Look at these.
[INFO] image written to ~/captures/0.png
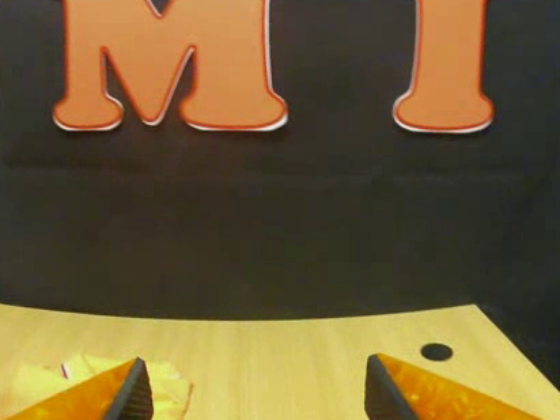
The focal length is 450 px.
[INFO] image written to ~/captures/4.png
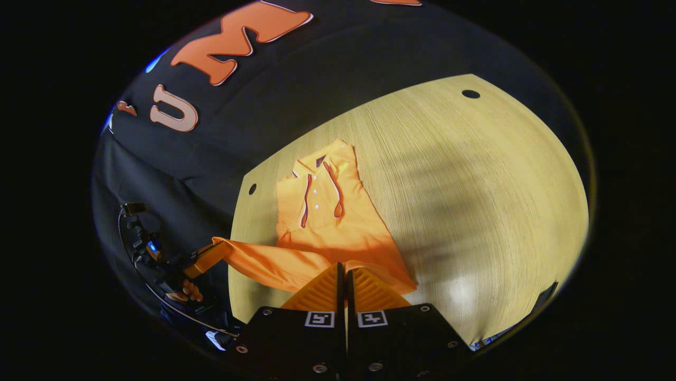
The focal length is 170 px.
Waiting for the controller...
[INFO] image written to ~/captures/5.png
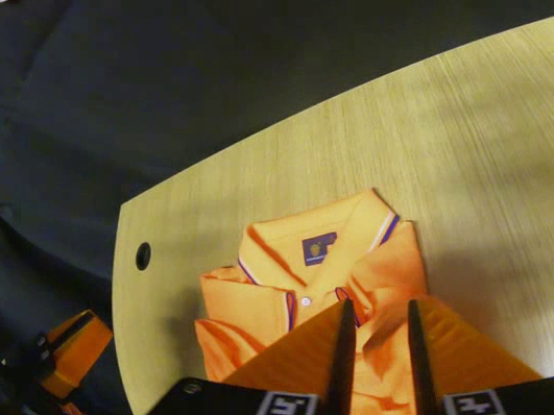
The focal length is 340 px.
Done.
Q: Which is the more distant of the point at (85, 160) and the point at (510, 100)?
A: The point at (85, 160).
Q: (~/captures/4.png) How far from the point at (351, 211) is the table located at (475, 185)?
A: 21.2 cm.
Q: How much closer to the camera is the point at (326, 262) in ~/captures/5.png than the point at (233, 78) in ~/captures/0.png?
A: 28.7 cm.
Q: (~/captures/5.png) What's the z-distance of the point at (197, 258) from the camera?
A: 40.8 cm.
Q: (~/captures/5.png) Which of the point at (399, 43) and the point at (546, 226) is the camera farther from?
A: The point at (399, 43).
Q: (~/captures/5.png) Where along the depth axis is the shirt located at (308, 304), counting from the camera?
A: 27.2 cm.
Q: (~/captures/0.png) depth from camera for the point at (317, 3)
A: 52.0 cm.
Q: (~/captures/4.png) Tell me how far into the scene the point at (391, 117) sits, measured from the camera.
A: 36.7 cm.
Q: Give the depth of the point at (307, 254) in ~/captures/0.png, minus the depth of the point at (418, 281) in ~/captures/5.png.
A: 45.3 cm.
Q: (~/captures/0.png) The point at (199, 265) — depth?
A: 68.3 cm.
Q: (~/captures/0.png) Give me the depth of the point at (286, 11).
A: 52.5 cm.
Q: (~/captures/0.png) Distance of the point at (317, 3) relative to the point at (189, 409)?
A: 61.3 cm.
